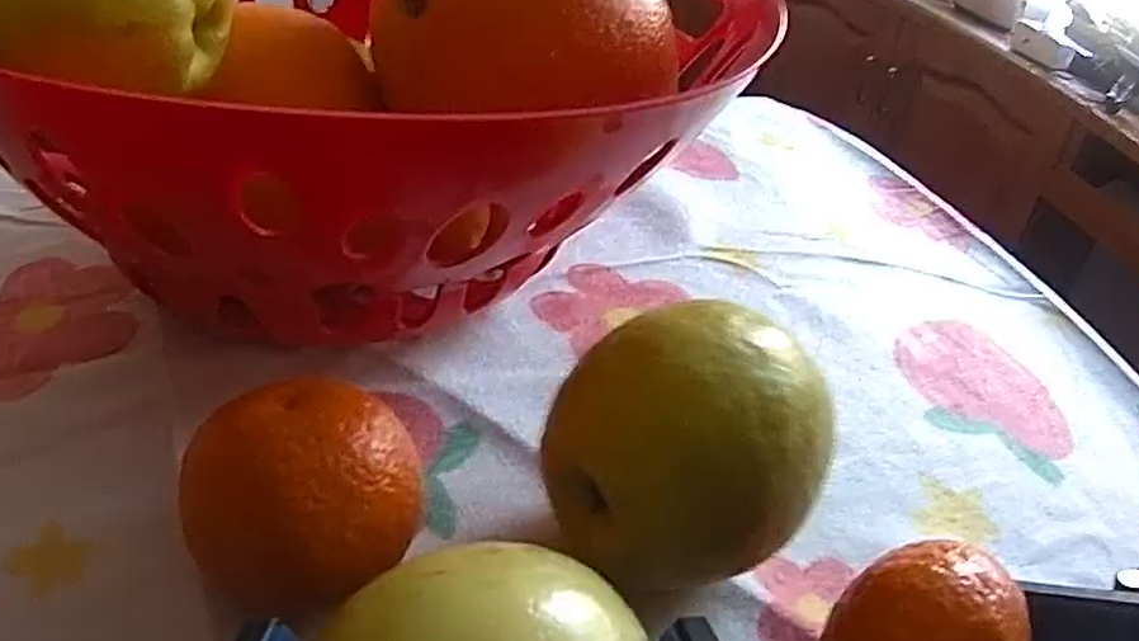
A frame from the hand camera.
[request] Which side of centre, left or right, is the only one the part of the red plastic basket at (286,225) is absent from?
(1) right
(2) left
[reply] (1)
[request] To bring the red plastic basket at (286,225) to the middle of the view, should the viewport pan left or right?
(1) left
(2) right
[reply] (1)
